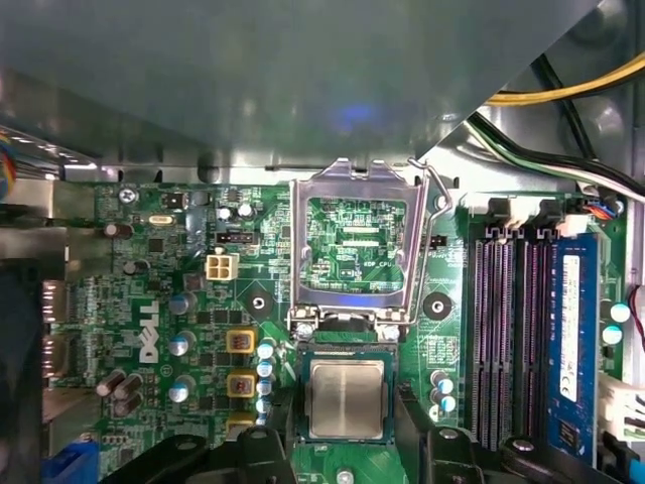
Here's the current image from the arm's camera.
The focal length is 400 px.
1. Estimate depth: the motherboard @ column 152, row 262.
16.8 cm
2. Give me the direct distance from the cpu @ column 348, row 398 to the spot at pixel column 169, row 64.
13.6 cm
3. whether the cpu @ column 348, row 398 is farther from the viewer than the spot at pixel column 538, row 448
yes
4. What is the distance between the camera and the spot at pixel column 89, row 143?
13.7 cm
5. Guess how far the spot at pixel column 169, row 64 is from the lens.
7.4 cm
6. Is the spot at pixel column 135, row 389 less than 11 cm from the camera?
no
